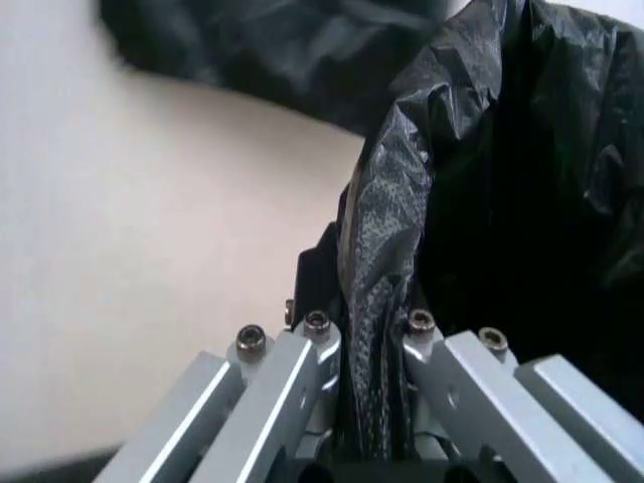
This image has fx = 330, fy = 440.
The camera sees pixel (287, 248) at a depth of 16.7 inches.
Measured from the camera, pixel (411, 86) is 4.7 inches away.
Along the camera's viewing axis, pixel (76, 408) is 14.9 inches out.
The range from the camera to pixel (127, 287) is 13.9 inches.
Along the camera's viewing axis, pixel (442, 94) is 4.7 inches out.
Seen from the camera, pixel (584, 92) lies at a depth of 5.7 inches.
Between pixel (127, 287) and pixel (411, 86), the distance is 13.7 inches.
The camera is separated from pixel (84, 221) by 12.4 inches.
